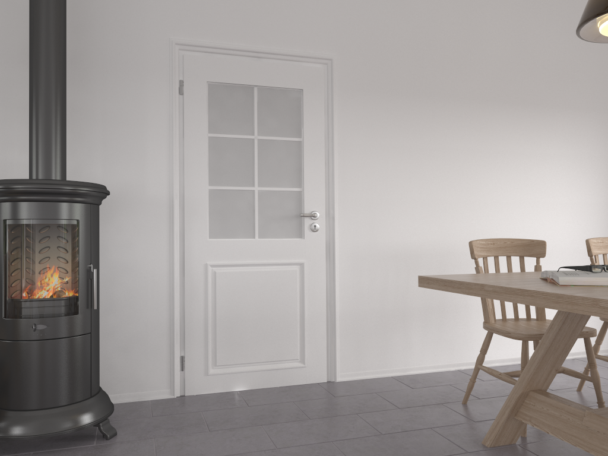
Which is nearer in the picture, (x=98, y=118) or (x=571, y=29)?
(x=98, y=118)

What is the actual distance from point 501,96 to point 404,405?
90.0 inches

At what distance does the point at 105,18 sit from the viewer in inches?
117

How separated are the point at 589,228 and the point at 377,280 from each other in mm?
1799

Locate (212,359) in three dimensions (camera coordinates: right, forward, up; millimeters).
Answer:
(-545, 3126, -781)

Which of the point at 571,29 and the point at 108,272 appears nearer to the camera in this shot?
the point at 108,272

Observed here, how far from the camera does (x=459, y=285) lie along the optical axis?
1958mm

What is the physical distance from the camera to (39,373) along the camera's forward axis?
2.29m

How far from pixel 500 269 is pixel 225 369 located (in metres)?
2.03

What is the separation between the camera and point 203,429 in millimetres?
2521

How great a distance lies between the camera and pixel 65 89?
8.33 ft

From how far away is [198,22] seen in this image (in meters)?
3.13

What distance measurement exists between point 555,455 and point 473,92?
244 centimetres

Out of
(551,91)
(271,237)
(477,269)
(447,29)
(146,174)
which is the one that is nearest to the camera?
(477,269)

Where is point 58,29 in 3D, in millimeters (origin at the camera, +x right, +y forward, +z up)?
(-1165, 2498, 939)

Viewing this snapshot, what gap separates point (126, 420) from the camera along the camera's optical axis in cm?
266

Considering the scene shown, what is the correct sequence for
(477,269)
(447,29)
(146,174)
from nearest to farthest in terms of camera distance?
1. (477,269)
2. (146,174)
3. (447,29)

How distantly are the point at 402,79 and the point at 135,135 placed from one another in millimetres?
1772

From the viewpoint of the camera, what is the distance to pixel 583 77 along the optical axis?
4008mm

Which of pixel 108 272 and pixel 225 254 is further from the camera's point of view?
pixel 225 254

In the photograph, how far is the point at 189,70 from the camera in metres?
3.11

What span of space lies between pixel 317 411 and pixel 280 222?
3.74ft

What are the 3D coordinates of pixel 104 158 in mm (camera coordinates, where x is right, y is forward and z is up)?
(-1118, 2954, 388)
